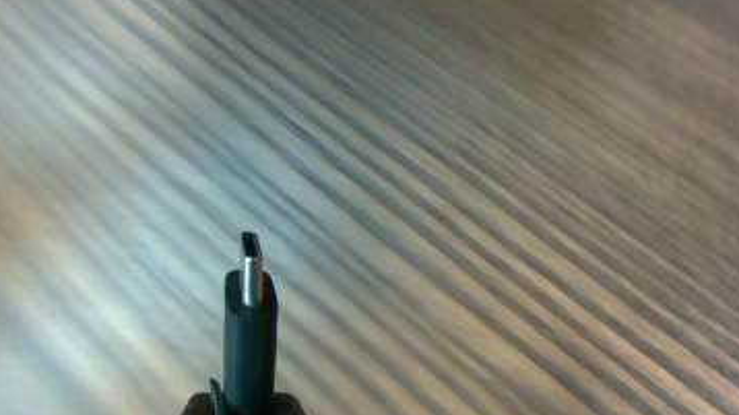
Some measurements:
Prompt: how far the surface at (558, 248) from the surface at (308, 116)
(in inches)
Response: 2.5

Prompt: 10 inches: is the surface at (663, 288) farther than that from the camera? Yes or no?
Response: No.

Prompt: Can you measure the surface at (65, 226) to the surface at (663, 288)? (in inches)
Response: 6.5

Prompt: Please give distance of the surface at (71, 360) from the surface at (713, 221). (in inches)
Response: 7.3

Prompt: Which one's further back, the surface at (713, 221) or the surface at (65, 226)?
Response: surface at (65, 226)

